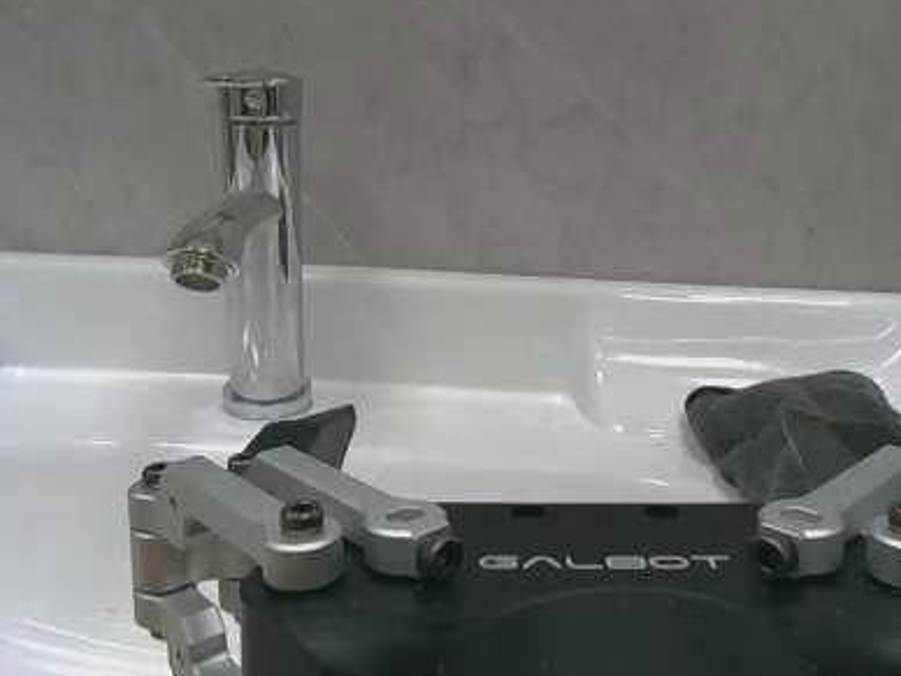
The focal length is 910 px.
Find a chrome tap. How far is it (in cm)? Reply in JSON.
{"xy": [210, 256], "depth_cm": 39.6}
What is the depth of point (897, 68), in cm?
56.3
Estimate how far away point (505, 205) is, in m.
0.576
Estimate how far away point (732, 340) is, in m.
0.557
